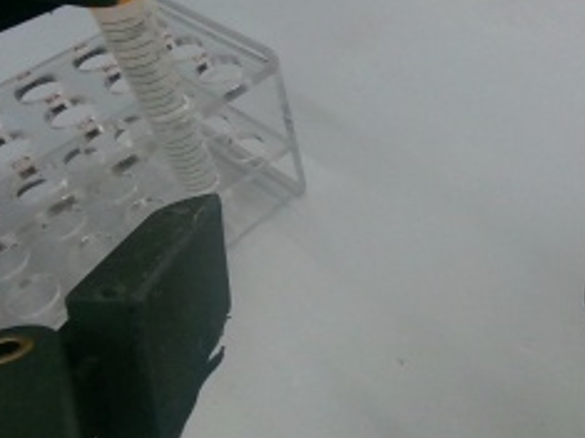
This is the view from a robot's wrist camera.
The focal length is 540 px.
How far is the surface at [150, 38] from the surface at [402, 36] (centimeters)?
Approx. 20.0 centimeters.
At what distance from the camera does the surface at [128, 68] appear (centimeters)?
Approx. 18.1 centimeters.
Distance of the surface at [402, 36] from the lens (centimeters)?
Approx. 33.1 centimeters.
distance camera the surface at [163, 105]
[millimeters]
Approx. 192 millimeters.
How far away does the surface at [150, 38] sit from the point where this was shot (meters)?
Approx. 0.175 meters.
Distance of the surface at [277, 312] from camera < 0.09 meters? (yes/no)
No.
